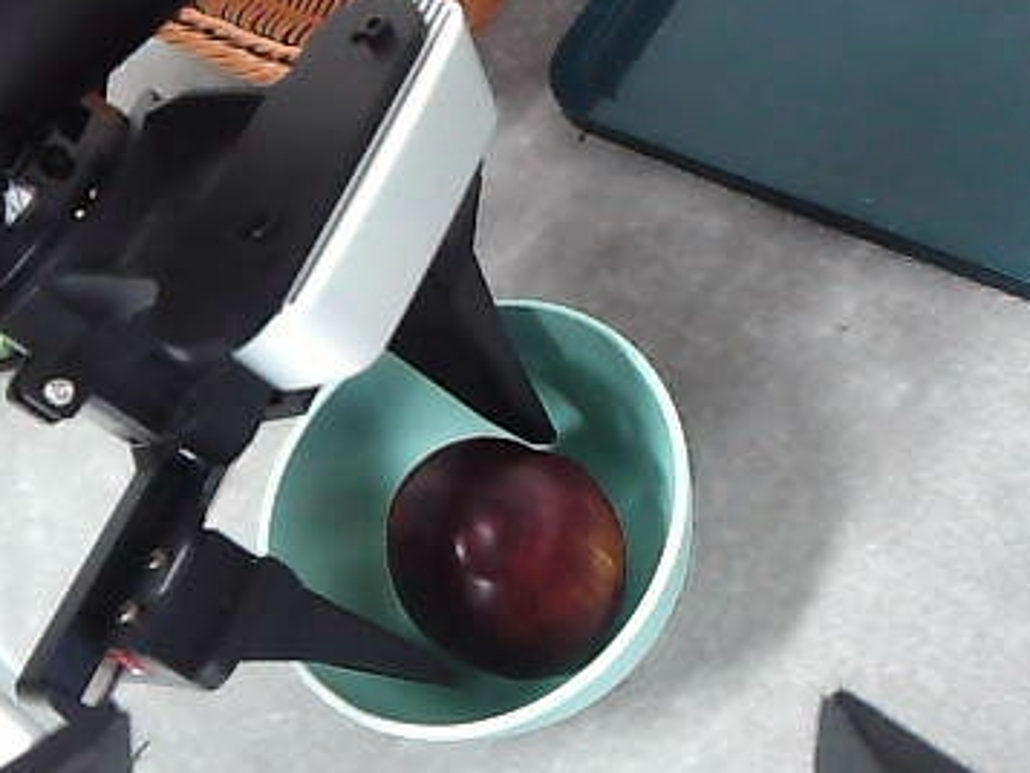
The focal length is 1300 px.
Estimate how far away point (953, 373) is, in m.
0.352
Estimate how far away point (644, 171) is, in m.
0.420
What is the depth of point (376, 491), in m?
0.365
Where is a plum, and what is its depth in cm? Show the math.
Location: (509, 563)
Endpoints: (388, 558), (624, 558)
Size in the image = 624 − 388 = 236 px
True size ≈ 6.0 cm
Depth = focal length × true size ÷ size in the image = 1300 × 6.0 ÷ 236 = 33.1 cm
